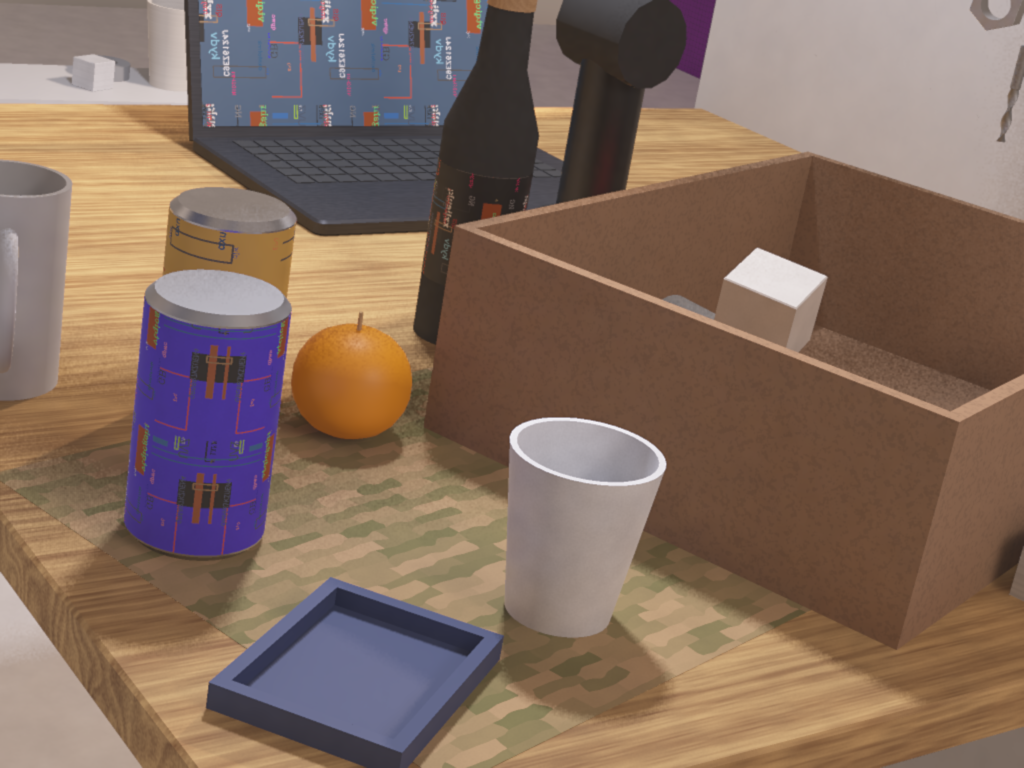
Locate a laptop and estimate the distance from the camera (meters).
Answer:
(335, 104), 1.532 meters

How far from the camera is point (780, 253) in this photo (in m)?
1.28

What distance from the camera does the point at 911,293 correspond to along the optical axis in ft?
4.09

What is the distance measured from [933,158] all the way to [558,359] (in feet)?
2.77

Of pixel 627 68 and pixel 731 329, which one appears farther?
pixel 627 68

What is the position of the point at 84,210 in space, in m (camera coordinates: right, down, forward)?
(-0.304, -0.123, 1.280)

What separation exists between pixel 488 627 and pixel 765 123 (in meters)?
1.15

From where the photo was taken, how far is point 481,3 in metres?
1.61

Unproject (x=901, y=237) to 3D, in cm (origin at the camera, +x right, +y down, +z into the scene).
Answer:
(26.9, -10.1, 124.3)

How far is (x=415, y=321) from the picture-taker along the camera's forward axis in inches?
45.57

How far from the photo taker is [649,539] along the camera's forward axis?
930 millimetres

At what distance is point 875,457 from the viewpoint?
2.778 ft

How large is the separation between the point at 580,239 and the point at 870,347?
30.1 centimetres

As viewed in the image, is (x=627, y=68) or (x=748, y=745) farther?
(x=627, y=68)

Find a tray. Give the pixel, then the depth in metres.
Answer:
(357, 675), 0.755 metres

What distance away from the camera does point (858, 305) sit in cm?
127.3

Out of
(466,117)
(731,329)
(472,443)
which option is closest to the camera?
(731,329)

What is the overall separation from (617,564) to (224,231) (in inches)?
10.58

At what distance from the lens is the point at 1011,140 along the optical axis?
1605 mm
